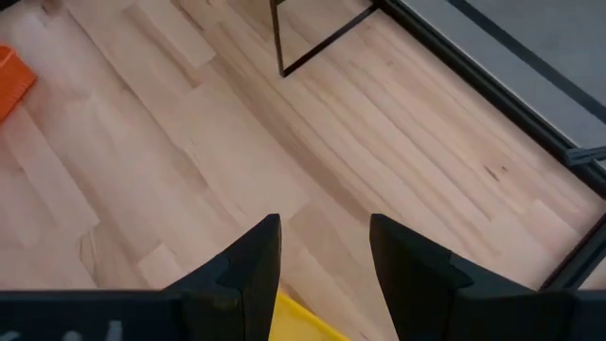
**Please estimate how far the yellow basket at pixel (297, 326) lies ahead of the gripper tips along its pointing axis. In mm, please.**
around 183 mm

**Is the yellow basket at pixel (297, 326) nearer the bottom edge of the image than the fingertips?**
yes

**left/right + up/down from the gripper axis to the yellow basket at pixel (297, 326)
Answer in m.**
left: 0.013 m, then down: 0.246 m

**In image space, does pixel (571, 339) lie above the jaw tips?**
no

